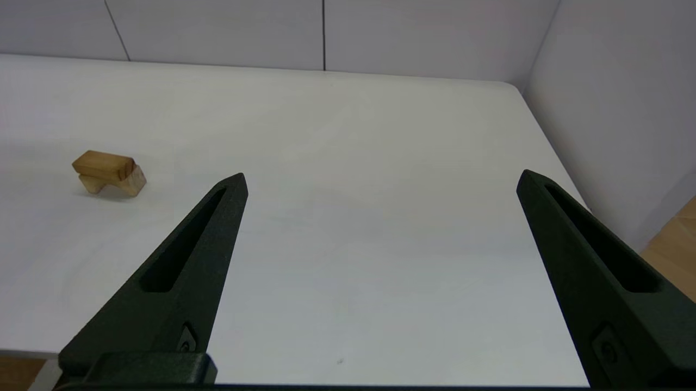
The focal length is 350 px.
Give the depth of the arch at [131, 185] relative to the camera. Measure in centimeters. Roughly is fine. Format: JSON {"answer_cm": 42}
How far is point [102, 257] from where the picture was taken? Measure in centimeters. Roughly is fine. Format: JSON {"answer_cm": 36}
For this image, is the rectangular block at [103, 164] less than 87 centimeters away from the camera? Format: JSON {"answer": true}
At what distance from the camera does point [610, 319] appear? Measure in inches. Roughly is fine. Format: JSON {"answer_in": 3}
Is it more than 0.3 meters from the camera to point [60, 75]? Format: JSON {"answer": true}
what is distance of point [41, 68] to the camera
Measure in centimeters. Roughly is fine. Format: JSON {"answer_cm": 68}
